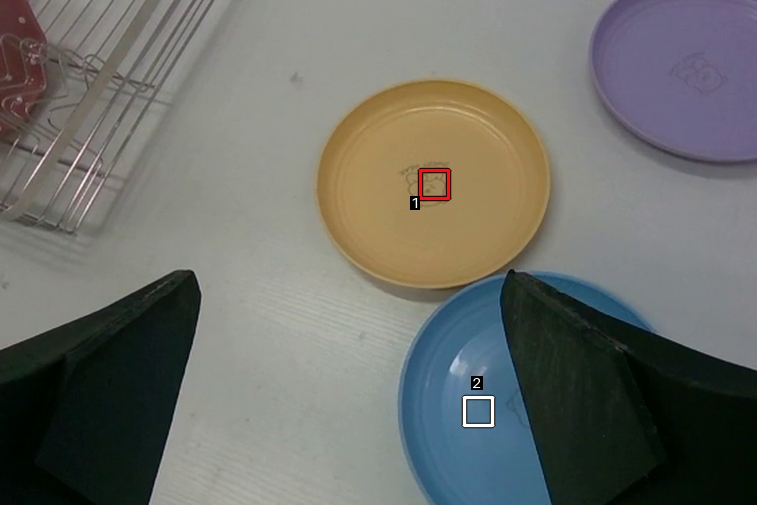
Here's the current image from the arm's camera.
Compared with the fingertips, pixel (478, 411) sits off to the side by 9.7 centimeters right.
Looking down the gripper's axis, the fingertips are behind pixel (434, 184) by 24.0 centimeters.
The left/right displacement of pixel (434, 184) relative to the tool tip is 7.6 centimeters right.
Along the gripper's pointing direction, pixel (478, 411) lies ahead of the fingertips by 6.0 centimeters.
